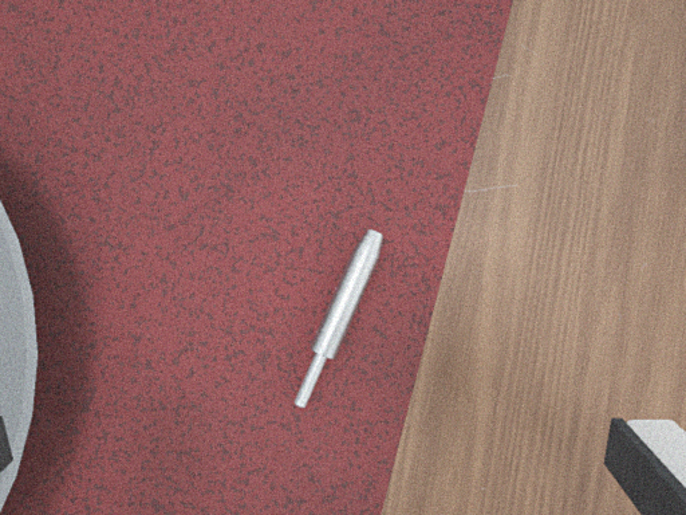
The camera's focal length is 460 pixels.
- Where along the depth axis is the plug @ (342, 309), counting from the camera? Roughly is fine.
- 6 in
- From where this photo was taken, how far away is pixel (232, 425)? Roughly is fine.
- 6 in
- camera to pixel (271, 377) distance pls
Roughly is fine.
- 6 in
